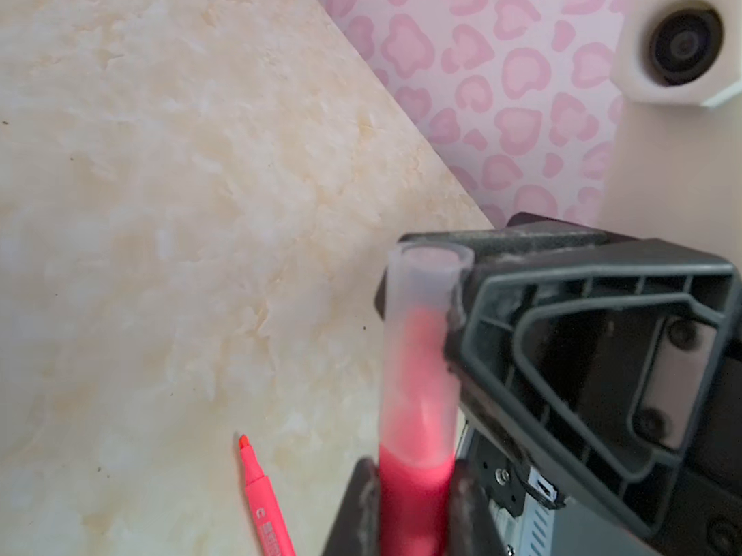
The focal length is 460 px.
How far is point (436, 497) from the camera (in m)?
0.08
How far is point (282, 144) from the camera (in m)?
0.46
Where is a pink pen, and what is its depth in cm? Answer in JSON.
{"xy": [419, 386], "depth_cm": 7.9}
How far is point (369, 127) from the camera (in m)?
0.60
